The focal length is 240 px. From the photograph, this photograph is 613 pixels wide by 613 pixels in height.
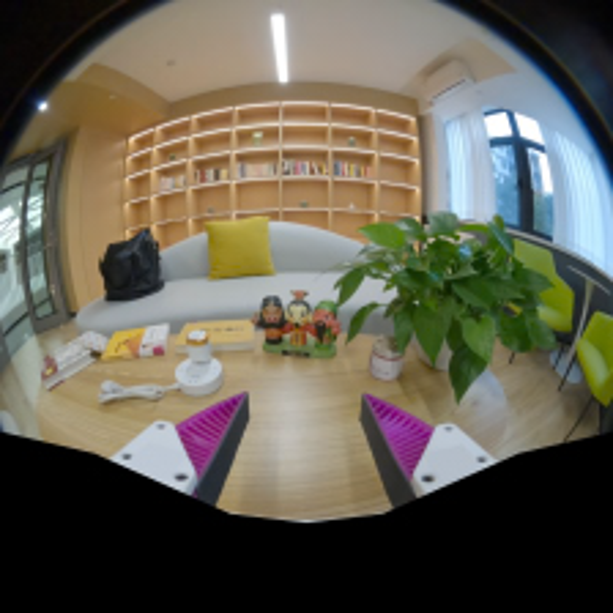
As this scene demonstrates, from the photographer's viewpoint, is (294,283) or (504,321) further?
(294,283)

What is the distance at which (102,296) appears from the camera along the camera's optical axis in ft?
3.38

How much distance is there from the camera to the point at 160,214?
2.47 metres

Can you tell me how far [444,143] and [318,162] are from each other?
5.550ft

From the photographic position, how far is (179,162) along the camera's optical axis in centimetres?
213.5

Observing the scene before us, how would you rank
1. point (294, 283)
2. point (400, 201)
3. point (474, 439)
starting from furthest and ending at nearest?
point (400, 201), point (294, 283), point (474, 439)

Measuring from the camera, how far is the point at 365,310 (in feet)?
1.61

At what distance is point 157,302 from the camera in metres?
0.98

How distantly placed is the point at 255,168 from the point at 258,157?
15.7cm

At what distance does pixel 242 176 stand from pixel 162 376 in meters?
2.66

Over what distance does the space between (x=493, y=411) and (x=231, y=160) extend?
2933mm

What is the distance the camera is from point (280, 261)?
4.806 feet

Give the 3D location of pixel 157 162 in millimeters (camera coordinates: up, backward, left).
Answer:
(1772, -2107, 1856)

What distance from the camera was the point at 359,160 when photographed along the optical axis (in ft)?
8.32

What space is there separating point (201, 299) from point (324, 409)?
836 millimetres

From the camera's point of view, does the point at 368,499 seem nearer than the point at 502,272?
Yes

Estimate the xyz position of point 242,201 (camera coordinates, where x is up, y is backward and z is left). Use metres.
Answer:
(1.253, -2.608, 0.776)

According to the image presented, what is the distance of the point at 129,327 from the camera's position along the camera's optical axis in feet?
2.65

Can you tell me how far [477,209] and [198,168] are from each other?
334.7 centimetres

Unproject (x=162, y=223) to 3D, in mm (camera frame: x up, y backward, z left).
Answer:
(1020, -2436, 1779)

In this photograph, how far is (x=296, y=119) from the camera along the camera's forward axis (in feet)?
7.29

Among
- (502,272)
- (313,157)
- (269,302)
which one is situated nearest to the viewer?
(502,272)

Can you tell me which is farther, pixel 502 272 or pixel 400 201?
pixel 400 201
